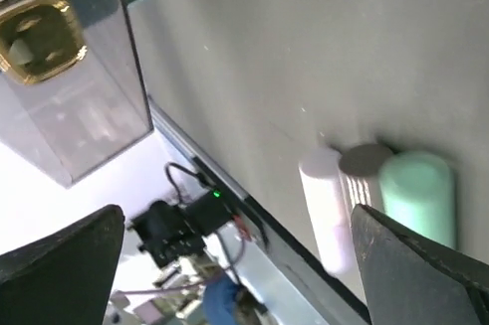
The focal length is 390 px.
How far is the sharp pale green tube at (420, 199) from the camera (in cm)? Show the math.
Real size ≈ 3.1 cm
Edges: (384, 201), (453, 199)
Apparent size = sqrt((453 - 384)^2 + (201 - 199)^2) = 69 px
Depth = focal length * real size / apparent size = 390 * 3.1 / 69 = 17.5 cm
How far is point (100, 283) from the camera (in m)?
0.123
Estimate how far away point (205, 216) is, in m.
0.593
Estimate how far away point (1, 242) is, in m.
0.772
